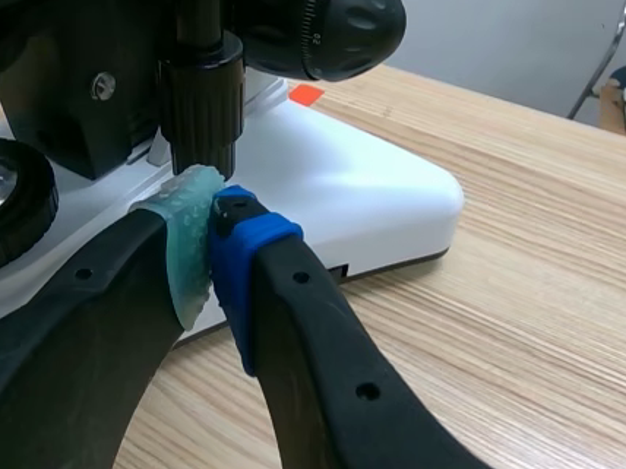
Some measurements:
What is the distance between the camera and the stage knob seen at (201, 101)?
about 16.3 cm
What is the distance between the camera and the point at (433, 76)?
about 132.2 cm
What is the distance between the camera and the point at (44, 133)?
about 20.1 cm
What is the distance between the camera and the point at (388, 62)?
about 133.0 cm
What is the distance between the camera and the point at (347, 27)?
about 19.3 cm
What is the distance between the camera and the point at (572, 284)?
about 29.4 cm
